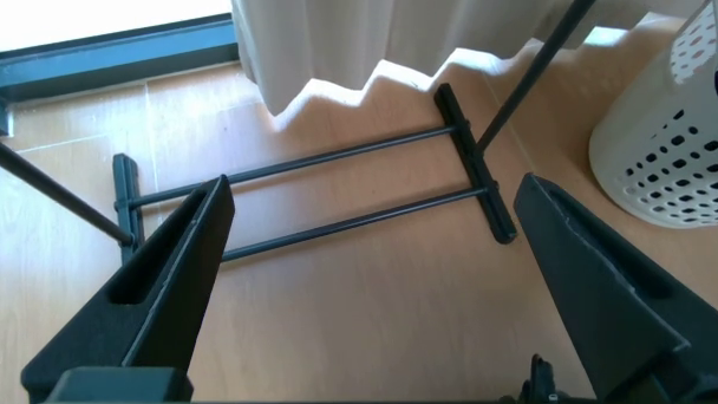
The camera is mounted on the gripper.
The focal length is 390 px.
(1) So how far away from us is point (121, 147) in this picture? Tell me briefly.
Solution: The depth at point (121, 147) is 34.5in.
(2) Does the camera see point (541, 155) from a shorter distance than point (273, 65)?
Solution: Nope
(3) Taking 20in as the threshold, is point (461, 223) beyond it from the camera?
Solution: Yep
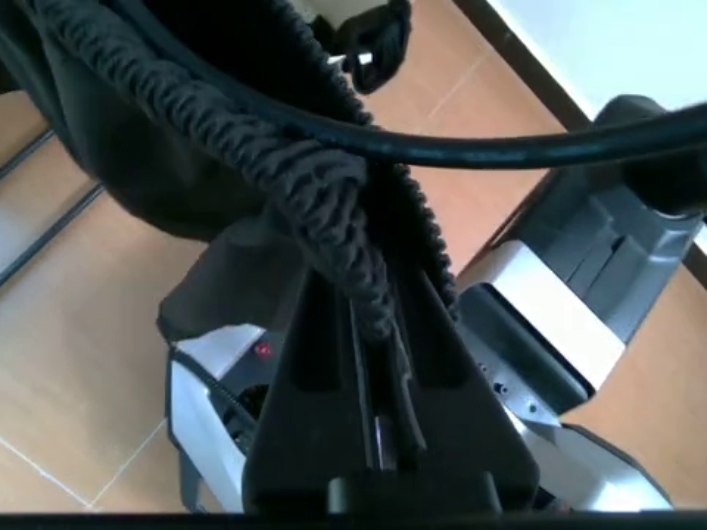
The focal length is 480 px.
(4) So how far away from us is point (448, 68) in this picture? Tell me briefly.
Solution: The depth at point (448, 68) is 59.7in.
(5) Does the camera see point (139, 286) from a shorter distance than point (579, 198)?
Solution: Nope
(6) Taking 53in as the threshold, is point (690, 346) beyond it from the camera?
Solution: Yep
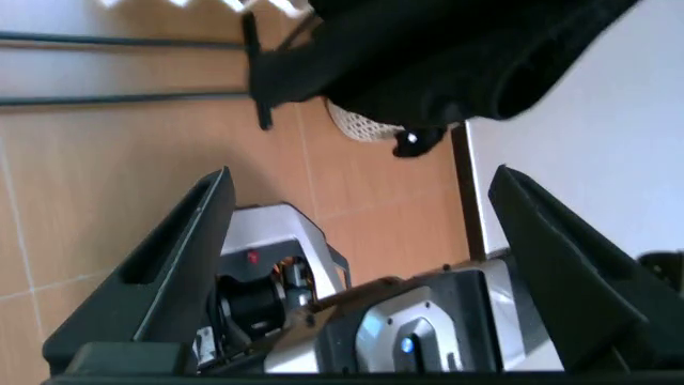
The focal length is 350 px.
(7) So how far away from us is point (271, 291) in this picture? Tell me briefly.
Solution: The depth at point (271, 291) is 40.9in.
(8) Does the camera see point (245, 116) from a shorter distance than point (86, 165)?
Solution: Nope
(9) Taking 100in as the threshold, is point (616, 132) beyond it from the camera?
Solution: Nope
